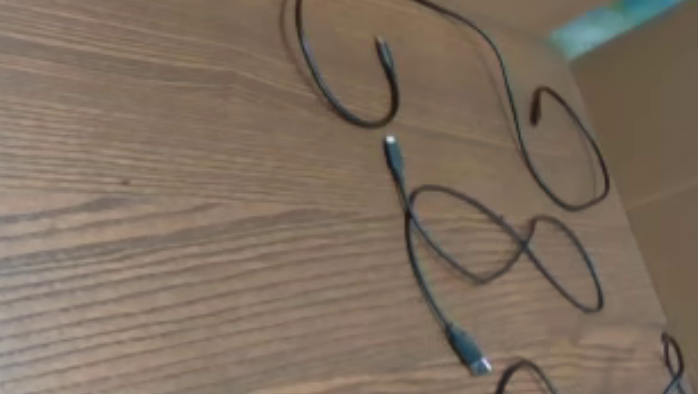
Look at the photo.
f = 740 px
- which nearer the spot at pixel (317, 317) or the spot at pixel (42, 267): spot at pixel (42, 267)
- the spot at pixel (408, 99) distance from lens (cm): 69.6
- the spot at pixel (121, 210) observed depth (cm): 40.4
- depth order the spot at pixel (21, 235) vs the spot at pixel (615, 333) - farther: spot at pixel (615, 333)
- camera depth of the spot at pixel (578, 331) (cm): 77.3
